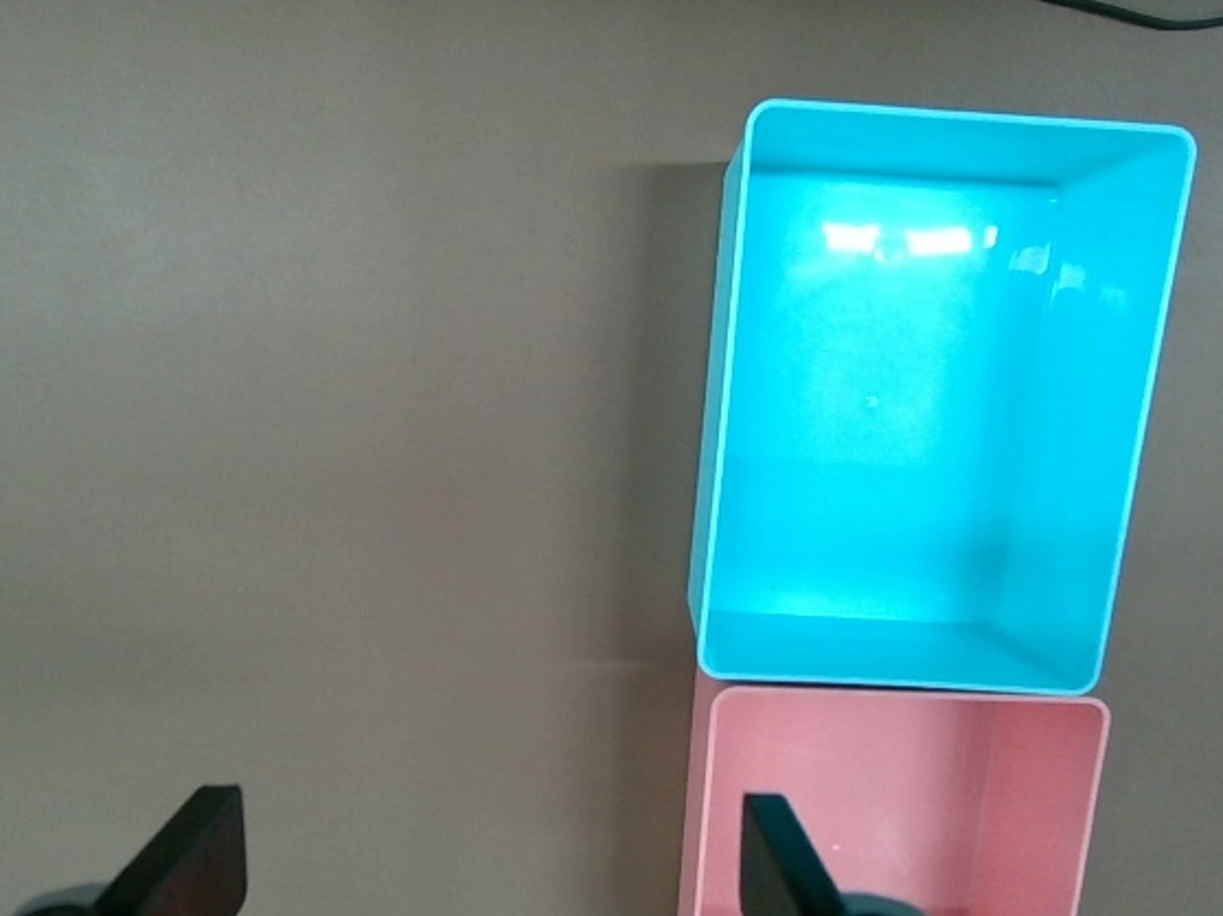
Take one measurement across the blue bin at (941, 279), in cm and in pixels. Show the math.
Actual span: about 32.2 cm
Edge pixels: (914, 684), (964, 112)
Span in the image = sqrt((964 - 914)^2 + (684 - 112)^2) = 574 px
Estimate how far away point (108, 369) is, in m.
0.560
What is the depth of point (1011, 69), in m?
0.528
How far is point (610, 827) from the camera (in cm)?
62.3
